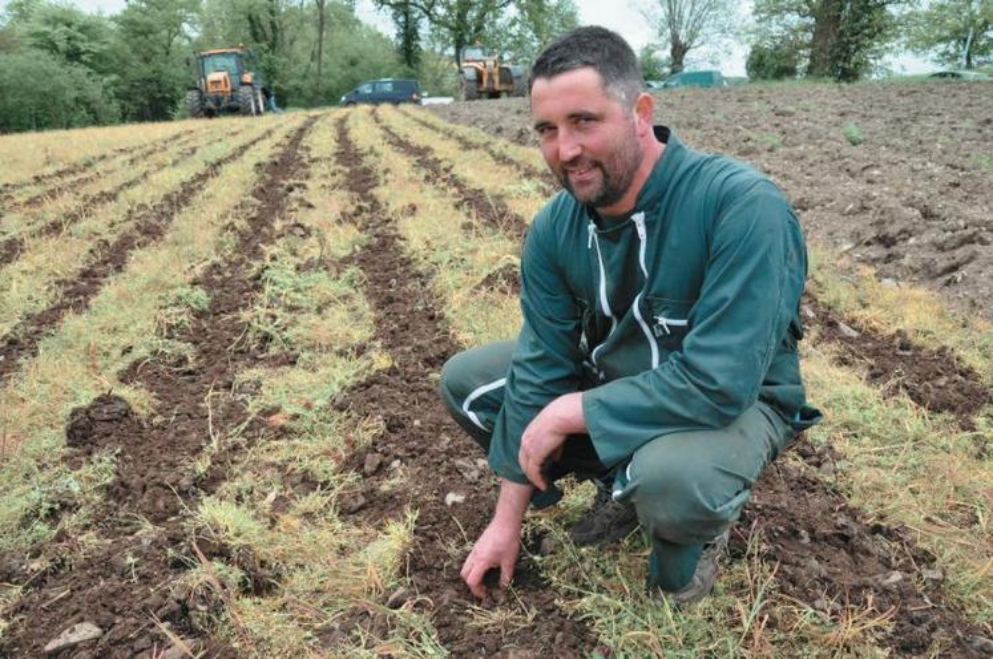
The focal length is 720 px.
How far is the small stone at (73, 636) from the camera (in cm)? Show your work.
Edge pixels: (44, 647), (102, 630)
Real size ≈ 16.2 cm
Size in pixels = √((102 − 44)² + (647 − 630)²) = 60 px
Depth = focal length × real size ÷ size in pixels = 720 × 16.2 ÷ 60 = 194.4 cm
